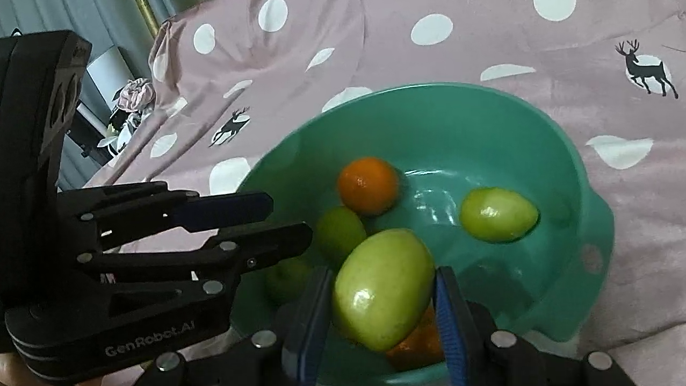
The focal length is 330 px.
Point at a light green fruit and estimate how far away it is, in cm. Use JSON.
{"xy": [382, 287], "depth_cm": 10.2}
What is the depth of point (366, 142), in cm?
25.7
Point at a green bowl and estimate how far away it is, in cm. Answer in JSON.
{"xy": [451, 139], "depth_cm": 24.1}
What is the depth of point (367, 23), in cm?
52.0
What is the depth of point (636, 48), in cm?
31.3
